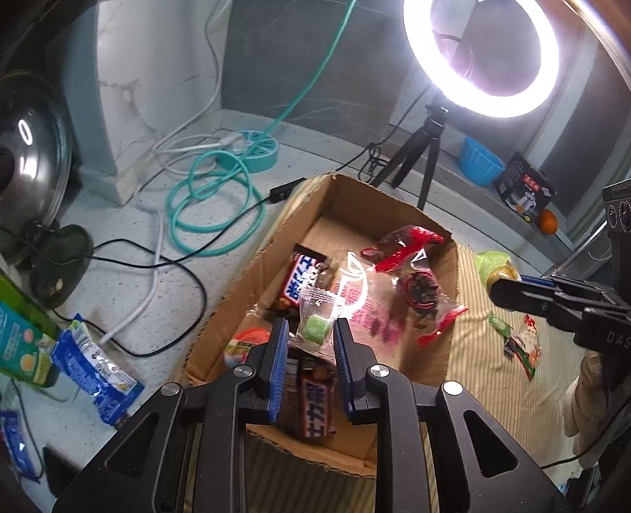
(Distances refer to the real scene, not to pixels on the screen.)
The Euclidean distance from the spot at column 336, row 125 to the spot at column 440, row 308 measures 39 cm.
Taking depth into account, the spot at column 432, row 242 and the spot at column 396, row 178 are 25 cm apart.
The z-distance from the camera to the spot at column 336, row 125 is 42 cm.
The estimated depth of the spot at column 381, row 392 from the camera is 7 cm.
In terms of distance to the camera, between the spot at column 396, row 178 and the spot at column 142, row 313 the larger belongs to the spot at column 396, row 178.
